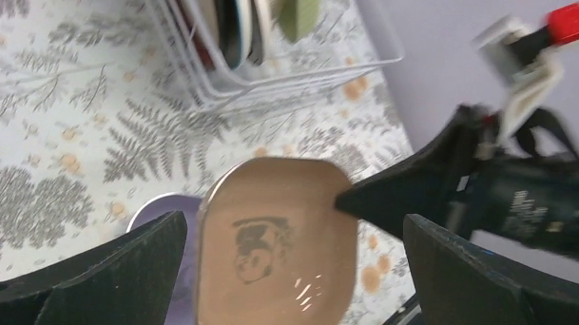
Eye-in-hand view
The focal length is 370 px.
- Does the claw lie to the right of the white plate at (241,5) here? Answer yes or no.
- yes
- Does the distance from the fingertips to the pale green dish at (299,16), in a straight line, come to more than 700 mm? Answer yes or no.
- no
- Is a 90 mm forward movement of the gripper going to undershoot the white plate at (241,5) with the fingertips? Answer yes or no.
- yes
